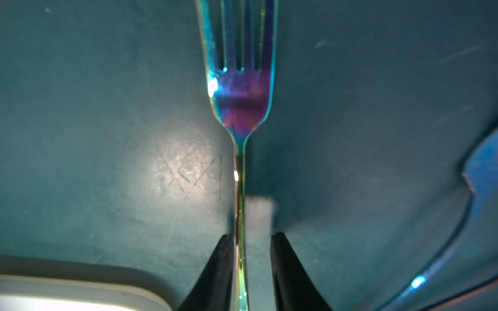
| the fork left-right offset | 0.8cm to the left |
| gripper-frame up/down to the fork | 7.8cm up |
